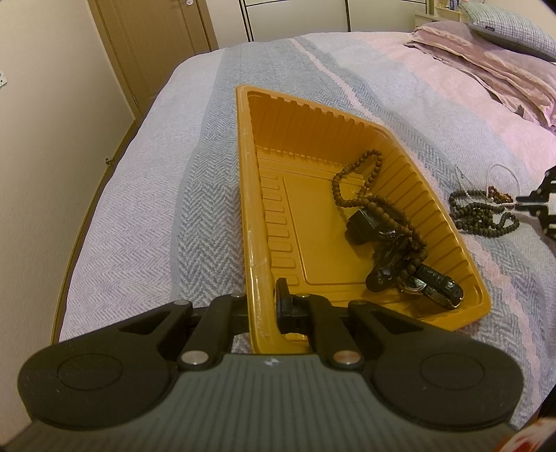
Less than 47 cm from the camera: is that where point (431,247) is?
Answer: yes
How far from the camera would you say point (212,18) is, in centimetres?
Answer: Roughly 154.3 cm from the viewpoint.
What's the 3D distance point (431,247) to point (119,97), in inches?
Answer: Around 94.9 in, point to point.
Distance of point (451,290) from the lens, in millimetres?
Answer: The depth is 163 mm.
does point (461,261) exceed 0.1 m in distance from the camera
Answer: yes
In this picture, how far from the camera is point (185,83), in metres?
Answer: I'd say 0.709 m.
